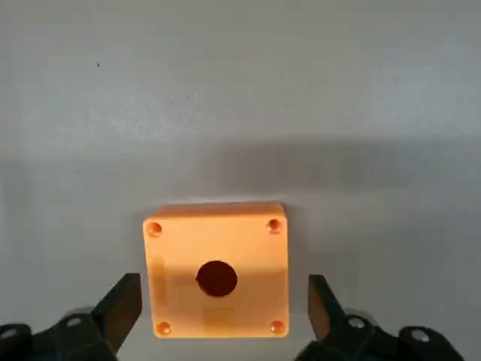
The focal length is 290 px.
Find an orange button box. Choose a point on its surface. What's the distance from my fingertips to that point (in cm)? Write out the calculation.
Where the fingertips would meet: at (226, 279), depth: about 15.6 cm
Orange button box: at (216, 267), depth: about 16.2 cm
Forward = object depth - fingertip depth = 16.2 - 15.6 = 0.6 cm
Right of the fingertips: about -0.6 cm
Down from the fingertips: about -0.5 cm
Straight-line distance = sqrt(forward^2 + right^2 + down^2) = sqrt(0.6^2 + (-0.6)^2 + (-0.5)^2) = 1.0 cm
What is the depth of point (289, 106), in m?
0.175
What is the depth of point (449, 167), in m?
0.178
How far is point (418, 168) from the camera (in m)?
0.179
